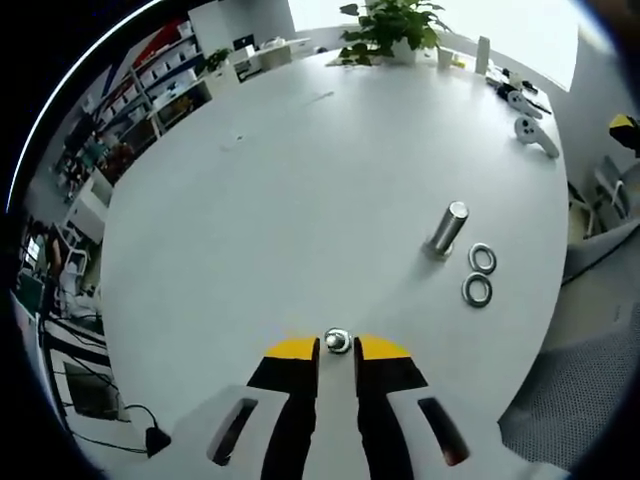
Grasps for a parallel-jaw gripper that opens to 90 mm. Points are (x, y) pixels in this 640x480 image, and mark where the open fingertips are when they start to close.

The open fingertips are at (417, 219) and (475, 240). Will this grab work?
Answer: Yes

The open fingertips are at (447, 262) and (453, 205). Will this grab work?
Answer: Yes

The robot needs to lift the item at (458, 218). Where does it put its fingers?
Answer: [[417, 225], [474, 234]]

